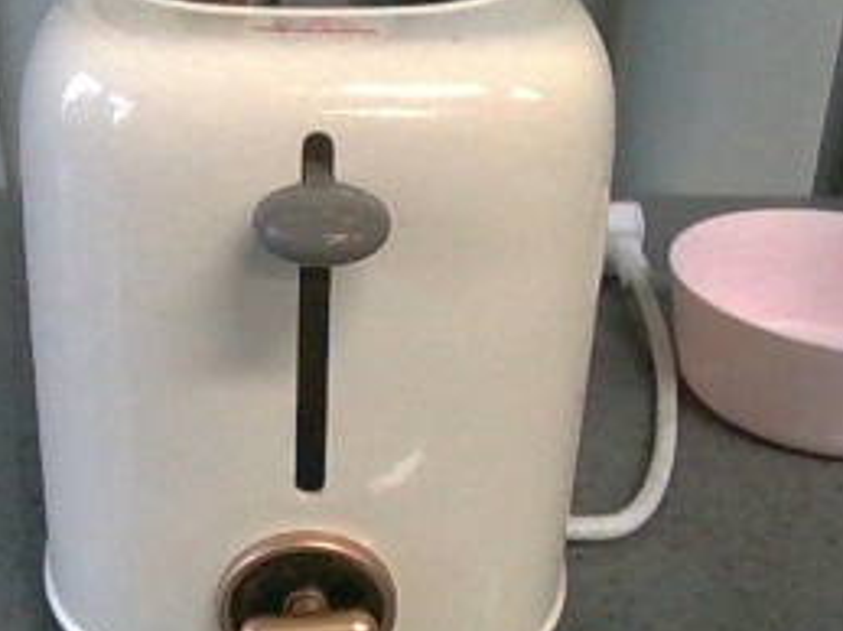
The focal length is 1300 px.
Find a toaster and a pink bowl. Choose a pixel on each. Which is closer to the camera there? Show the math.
Toaster: pixel (314, 206), depth ≈ 22.1 cm
Pink bowl: pixel (805, 300), depth ≈ 48.8 cm
Compare the depths: 22.1 < 48.8
Closer to the camera: toaster
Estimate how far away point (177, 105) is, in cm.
23.9
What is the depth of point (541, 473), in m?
0.281
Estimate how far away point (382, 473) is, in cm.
26.9
